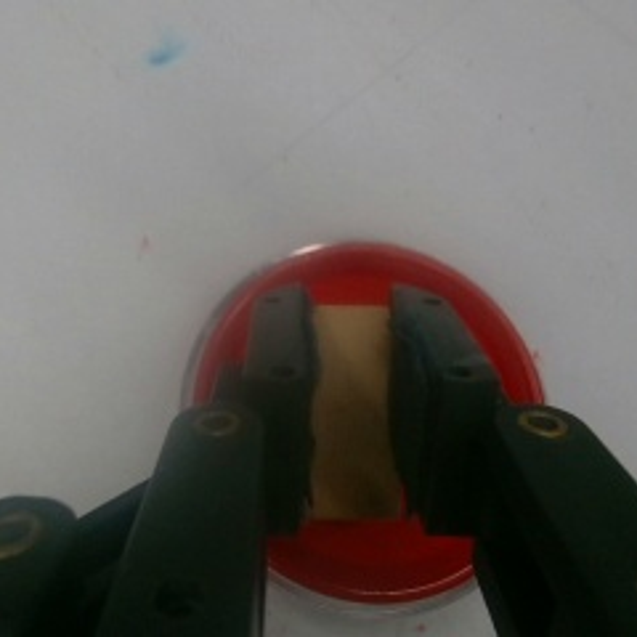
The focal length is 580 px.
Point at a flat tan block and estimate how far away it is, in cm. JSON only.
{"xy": [351, 410], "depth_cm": 9.5}
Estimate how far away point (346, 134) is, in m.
0.160
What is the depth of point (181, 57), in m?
0.162
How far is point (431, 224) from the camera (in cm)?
15.4
